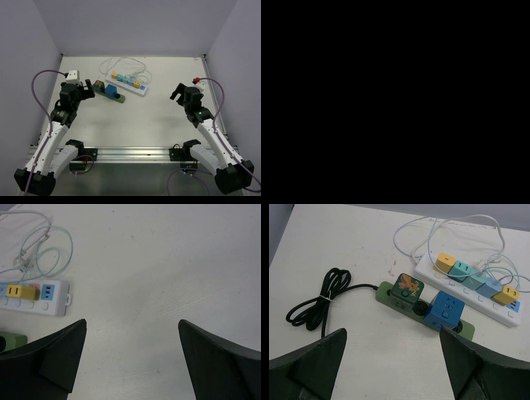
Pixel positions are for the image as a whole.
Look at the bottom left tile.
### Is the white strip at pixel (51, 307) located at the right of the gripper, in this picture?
no

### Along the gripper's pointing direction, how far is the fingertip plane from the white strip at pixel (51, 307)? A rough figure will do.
around 0.13 metres

